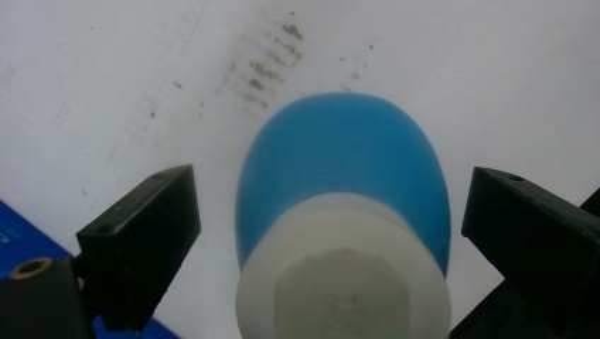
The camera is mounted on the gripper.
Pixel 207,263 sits 257 millimetres from the camera.
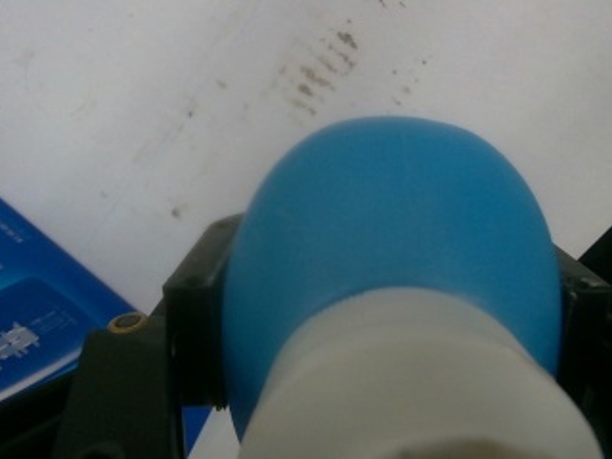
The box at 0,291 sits 262 millimetres from the camera.
